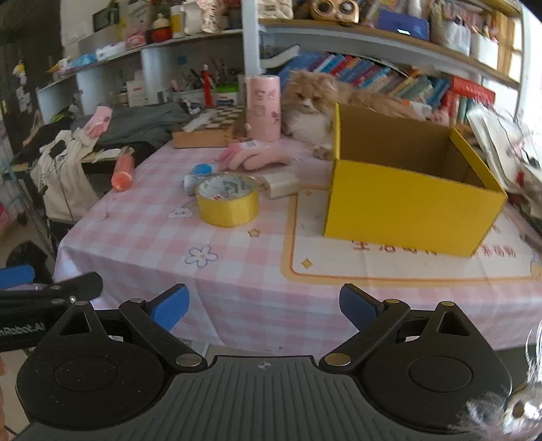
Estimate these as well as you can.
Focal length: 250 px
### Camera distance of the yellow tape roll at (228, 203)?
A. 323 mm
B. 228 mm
A

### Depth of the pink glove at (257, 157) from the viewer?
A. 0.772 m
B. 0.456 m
B

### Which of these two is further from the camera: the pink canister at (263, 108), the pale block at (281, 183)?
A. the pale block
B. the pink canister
B

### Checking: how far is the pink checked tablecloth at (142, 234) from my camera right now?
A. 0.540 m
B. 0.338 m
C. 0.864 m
B

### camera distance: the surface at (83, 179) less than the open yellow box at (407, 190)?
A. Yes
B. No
B

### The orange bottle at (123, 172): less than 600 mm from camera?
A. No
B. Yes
B

